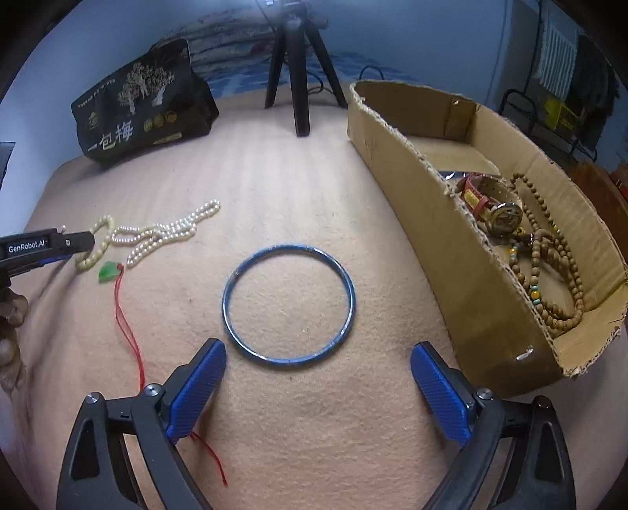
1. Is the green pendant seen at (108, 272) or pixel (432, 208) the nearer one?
Pixel (432, 208).
